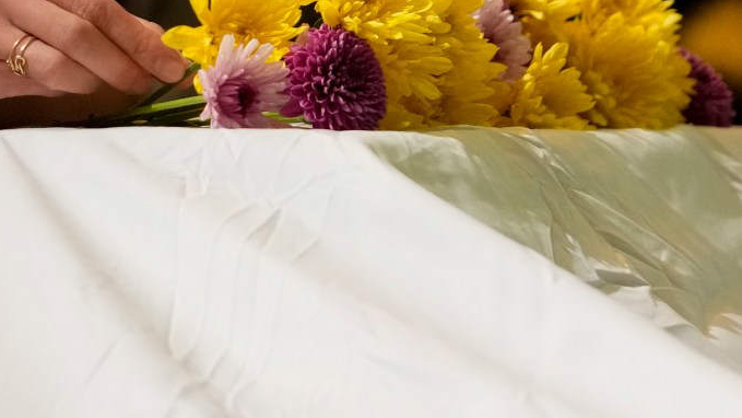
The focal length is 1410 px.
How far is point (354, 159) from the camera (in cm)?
63.0
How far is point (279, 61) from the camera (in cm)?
73.6
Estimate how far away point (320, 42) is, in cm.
73.6
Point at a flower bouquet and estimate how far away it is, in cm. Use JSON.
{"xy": [437, 44], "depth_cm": 76.3}
